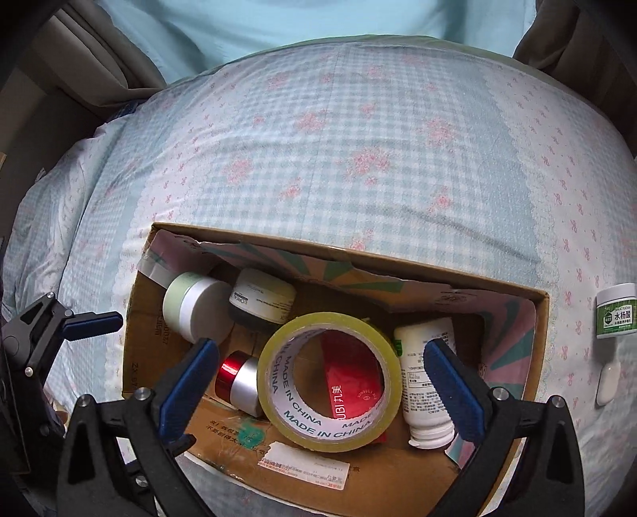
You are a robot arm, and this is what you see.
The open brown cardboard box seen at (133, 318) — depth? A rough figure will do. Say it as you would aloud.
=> seventeen centimetres
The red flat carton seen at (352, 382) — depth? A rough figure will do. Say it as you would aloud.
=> seventeen centimetres
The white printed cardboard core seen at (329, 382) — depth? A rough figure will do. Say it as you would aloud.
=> seventeen centimetres
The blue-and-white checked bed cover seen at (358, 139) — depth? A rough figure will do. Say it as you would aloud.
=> twenty-six centimetres
